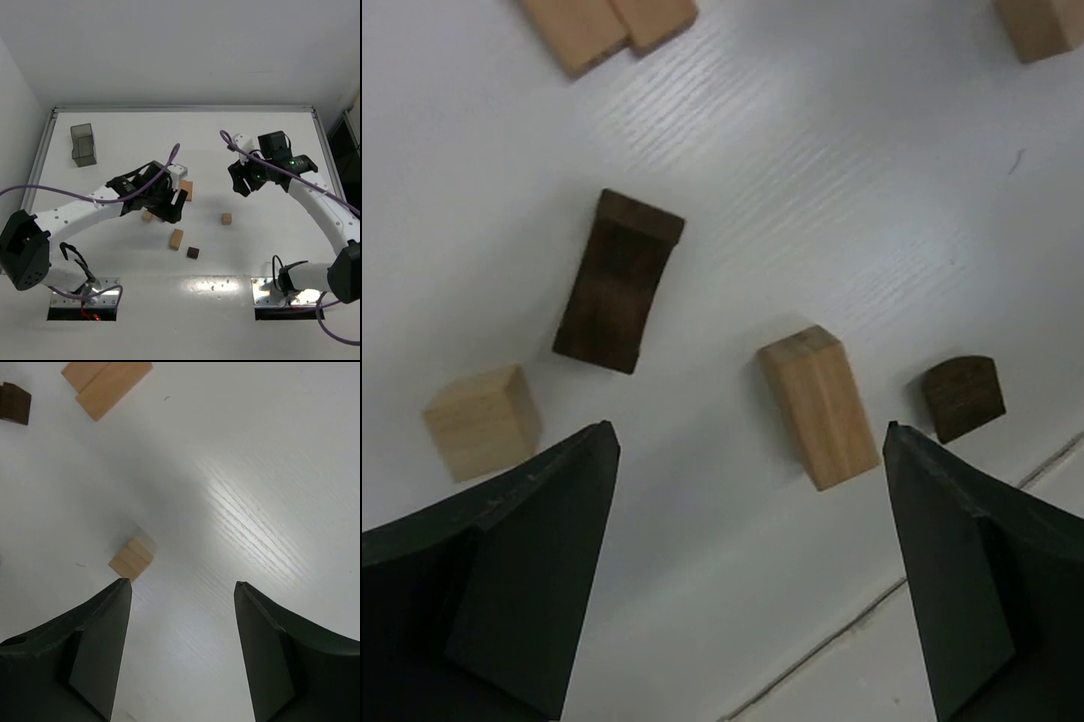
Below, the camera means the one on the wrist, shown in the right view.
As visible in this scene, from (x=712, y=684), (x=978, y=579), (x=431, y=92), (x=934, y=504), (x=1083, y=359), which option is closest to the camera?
(x=978, y=579)

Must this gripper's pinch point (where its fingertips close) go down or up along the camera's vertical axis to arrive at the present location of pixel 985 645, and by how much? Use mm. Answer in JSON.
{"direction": "down", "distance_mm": 21}

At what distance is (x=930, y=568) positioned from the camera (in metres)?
0.106

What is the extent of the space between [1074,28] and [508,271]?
228mm

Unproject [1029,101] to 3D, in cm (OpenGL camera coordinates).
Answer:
(12.9, 11.0, -23.7)

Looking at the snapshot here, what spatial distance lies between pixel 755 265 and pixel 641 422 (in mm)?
81

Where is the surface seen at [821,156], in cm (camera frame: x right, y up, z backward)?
(4.0, 8.1, -23.3)

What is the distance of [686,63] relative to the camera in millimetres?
217

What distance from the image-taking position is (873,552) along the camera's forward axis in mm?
289

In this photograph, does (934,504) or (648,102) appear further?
(648,102)

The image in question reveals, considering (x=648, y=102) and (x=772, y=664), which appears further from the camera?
(x=772, y=664)

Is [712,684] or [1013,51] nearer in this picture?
[1013,51]

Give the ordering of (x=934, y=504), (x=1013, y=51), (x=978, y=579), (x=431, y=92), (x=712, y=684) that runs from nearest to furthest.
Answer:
(x=978, y=579), (x=934, y=504), (x=431, y=92), (x=1013, y=51), (x=712, y=684)

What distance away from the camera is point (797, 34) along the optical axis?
21.8 cm

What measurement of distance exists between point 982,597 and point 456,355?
0.212 metres

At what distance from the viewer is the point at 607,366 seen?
21.6 centimetres

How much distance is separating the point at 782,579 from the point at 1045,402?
0.157 meters

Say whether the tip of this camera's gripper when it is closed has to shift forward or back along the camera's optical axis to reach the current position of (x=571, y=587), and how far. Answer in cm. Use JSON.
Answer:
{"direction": "back", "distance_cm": 2.8}

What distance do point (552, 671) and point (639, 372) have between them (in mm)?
146

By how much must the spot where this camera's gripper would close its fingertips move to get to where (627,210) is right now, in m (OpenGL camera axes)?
(-0.038, 0.069, -0.052)

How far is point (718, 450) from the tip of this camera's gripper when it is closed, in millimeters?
115

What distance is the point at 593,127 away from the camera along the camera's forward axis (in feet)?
0.718

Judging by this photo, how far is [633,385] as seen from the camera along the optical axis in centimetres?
24.8

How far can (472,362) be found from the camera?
23.7cm

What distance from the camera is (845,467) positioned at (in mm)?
240

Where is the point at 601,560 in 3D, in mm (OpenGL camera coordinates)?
(-54, -89, -269)

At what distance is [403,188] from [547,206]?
1.91 inches
